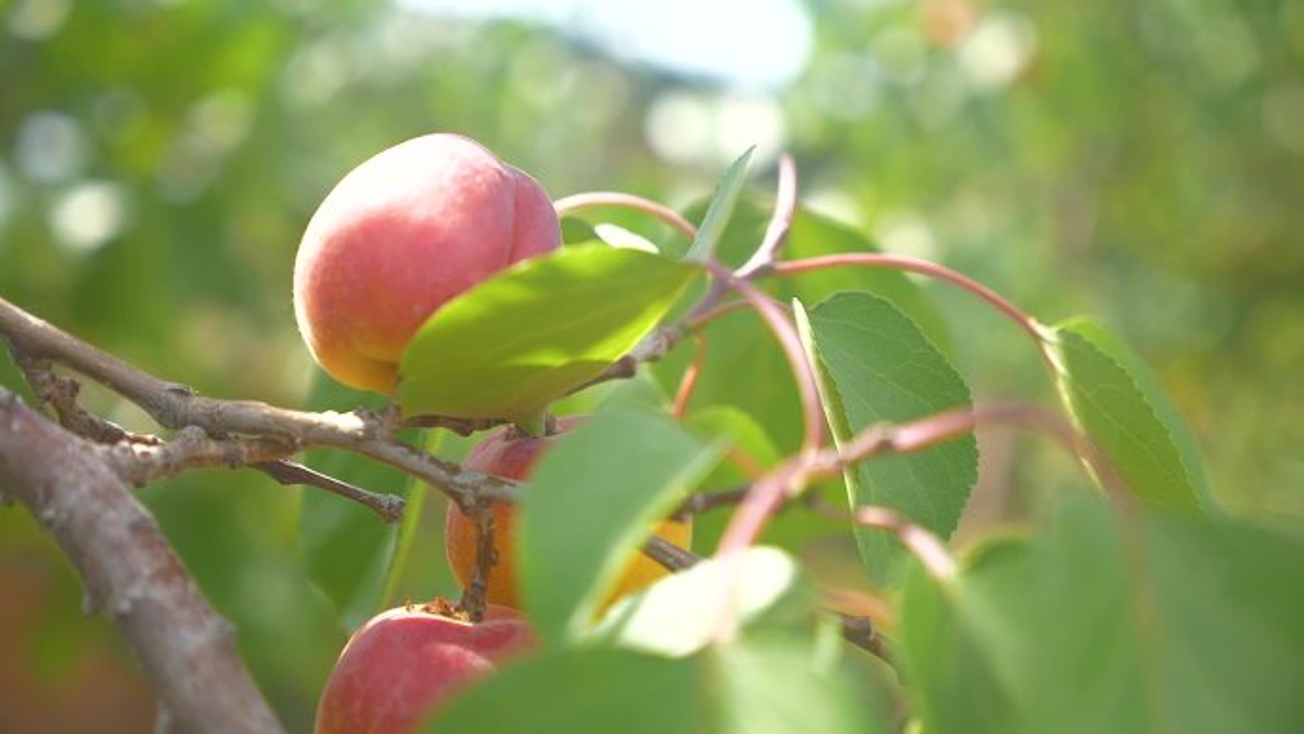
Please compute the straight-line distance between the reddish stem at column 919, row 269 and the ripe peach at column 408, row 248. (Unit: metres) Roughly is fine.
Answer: 0.09
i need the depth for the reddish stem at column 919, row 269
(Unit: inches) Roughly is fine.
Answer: 18
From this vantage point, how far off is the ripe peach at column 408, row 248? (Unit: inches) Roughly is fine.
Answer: 17
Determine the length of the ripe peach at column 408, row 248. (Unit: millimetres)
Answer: 46
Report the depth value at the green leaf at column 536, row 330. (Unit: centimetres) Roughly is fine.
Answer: 40
